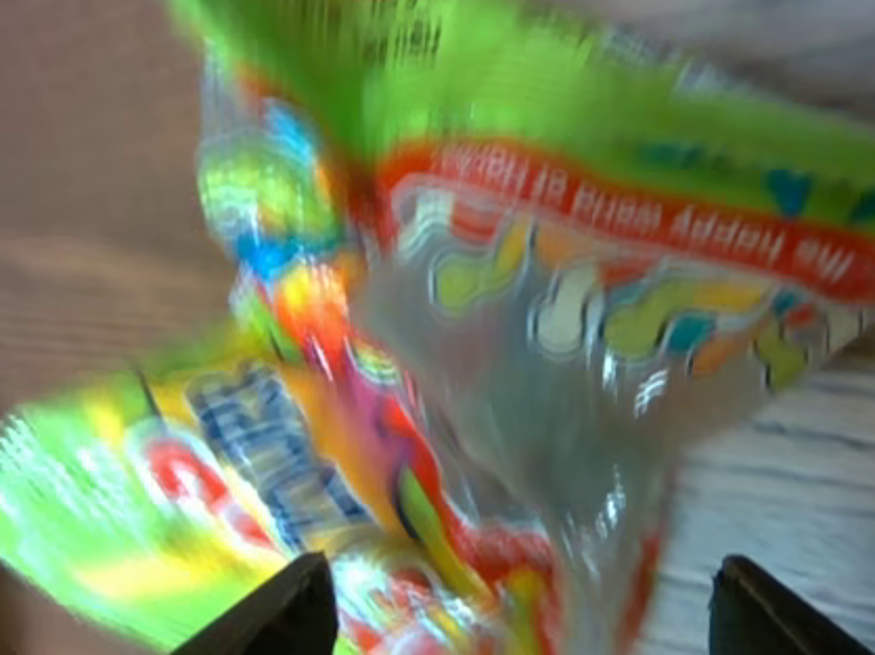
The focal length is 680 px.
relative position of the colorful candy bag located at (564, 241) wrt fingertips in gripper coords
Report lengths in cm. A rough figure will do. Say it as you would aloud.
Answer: right by one centimetre, up by four centimetres, forward by three centimetres
